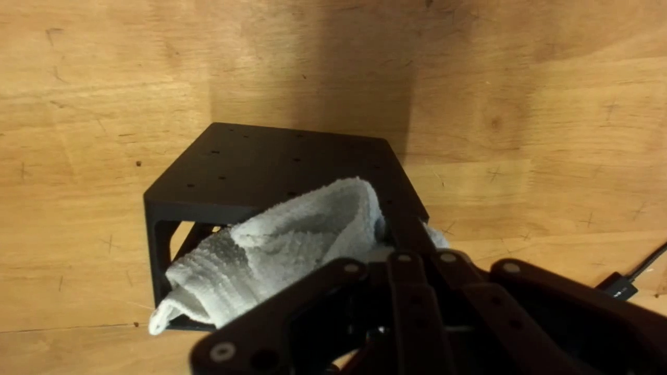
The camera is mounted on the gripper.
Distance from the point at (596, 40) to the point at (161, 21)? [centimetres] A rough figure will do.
Approx. 31 cm
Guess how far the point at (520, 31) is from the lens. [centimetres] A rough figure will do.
Approx. 28 cm
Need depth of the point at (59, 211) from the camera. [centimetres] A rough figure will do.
Approx. 32 cm
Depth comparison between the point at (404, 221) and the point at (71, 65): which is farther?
The point at (71, 65)
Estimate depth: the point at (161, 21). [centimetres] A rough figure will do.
Approx. 26 cm
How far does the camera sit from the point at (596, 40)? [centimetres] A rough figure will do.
Approx. 28 cm
